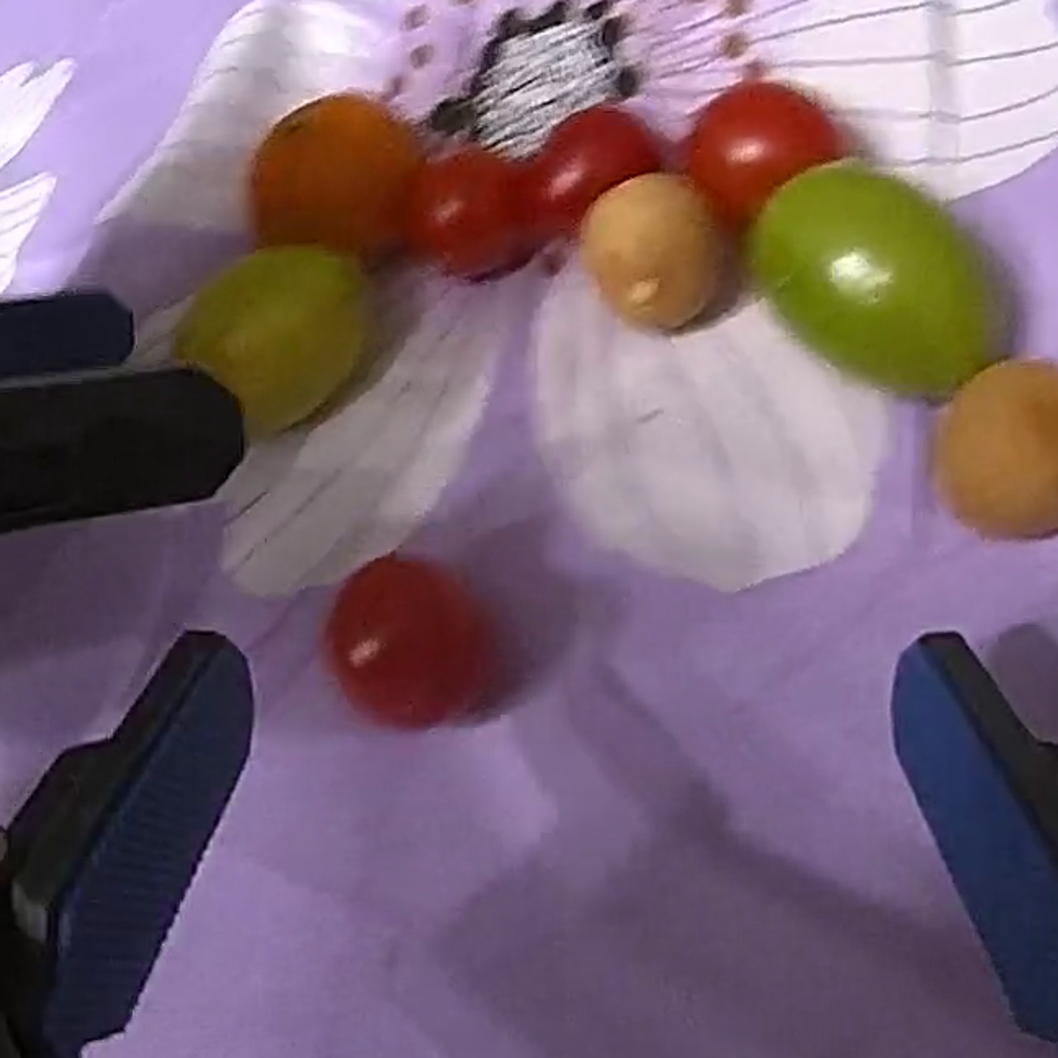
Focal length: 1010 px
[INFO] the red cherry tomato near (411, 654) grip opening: 2.5 cm
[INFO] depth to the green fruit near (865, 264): 14.9 cm
